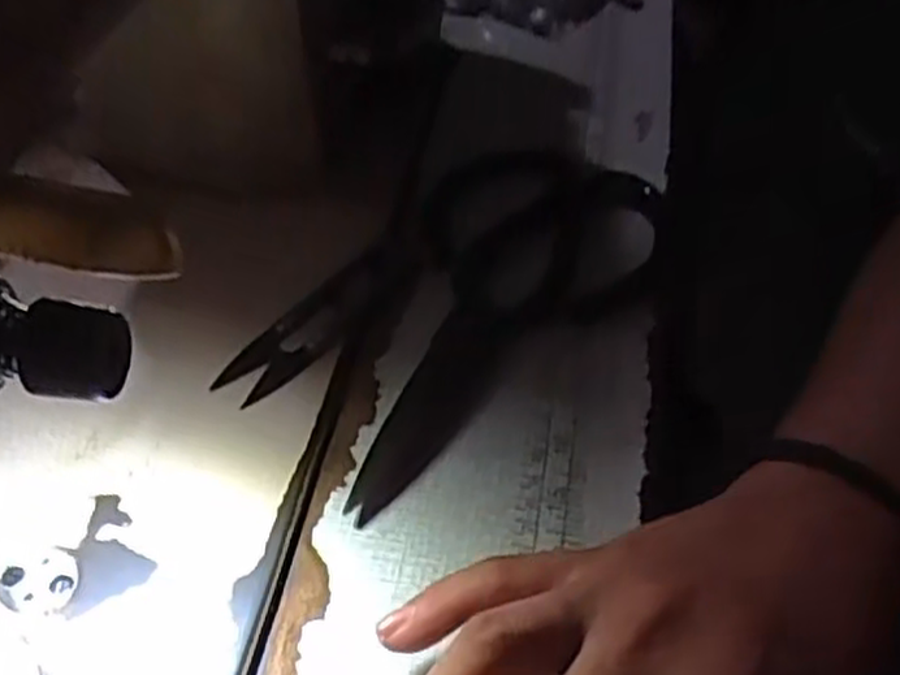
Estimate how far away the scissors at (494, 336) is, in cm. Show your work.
Edge pixels: (349, 492), (659, 235)
True size parallel to the image plane ≈ 16.4 cm
Apparent size = sqrt((659 - 349)^2 + (492 - 235)^2) = 403 px
Focal length ≈ 960 px
Depth = focal length * true size / apparent size = 960 * 16.4 / 403 = 39.1 cm
